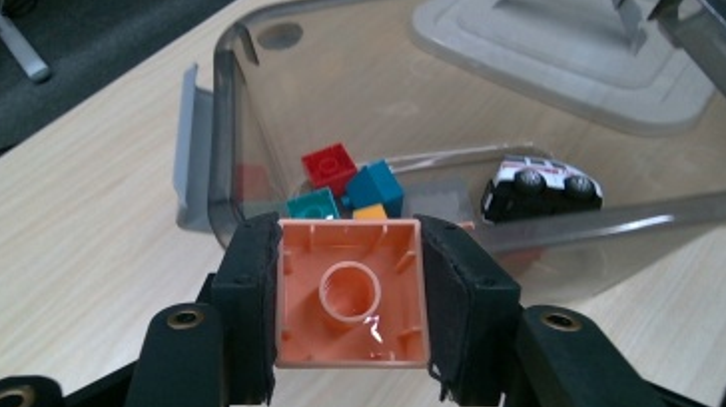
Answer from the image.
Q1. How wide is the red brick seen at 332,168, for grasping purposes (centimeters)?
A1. 3.4 centimeters.

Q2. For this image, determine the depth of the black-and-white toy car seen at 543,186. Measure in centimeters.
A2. 25.4 centimeters.

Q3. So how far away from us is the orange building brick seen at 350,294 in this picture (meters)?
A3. 0.102 meters.

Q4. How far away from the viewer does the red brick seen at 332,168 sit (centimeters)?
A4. 31.0 centimeters.

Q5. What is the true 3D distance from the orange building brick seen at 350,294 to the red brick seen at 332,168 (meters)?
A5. 0.217 meters.

